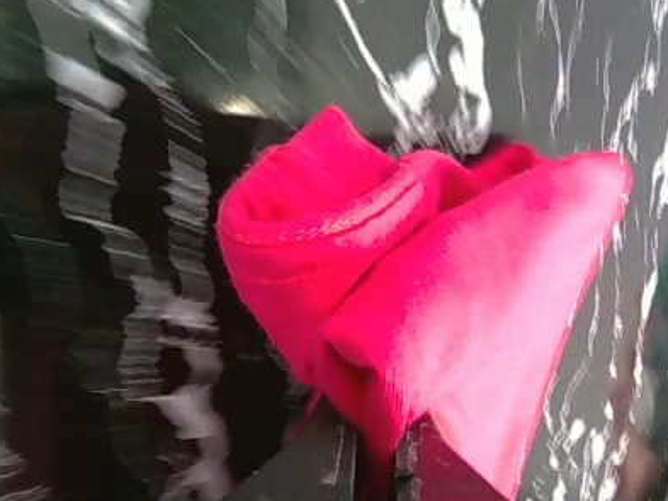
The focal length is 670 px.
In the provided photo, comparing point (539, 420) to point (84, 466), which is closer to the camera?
point (84, 466)

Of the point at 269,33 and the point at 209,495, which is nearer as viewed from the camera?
the point at 209,495

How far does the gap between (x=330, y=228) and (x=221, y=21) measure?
8.7 centimetres

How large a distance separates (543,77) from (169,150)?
17.2 centimetres

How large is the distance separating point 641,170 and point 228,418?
0.273m

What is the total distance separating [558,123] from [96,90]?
0.679ft

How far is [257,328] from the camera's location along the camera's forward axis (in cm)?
21.8

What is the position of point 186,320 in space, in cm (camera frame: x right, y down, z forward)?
(-4.4, 2.1, 19.9)

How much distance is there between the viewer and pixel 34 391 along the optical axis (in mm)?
175

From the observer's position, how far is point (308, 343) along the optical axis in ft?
0.401

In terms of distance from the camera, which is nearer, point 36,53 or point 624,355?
point 36,53

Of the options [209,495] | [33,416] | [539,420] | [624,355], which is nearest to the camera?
[209,495]

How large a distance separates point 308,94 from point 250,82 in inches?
0.83

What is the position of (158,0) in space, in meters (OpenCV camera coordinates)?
(-0.043, -0.061, 0.172)

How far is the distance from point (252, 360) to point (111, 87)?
9.5cm

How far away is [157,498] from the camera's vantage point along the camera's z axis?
0.208 metres

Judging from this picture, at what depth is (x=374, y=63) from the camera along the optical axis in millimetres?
221

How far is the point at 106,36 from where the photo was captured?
0.545 feet

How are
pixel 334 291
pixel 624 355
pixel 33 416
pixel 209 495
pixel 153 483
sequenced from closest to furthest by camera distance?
pixel 209 495 → pixel 334 291 → pixel 33 416 → pixel 153 483 → pixel 624 355

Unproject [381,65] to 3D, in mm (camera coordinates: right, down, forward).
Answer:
(16, -61, 223)

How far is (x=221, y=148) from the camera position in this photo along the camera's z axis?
0.193 metres

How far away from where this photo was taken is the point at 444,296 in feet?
0.436

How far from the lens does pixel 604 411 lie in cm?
42.4
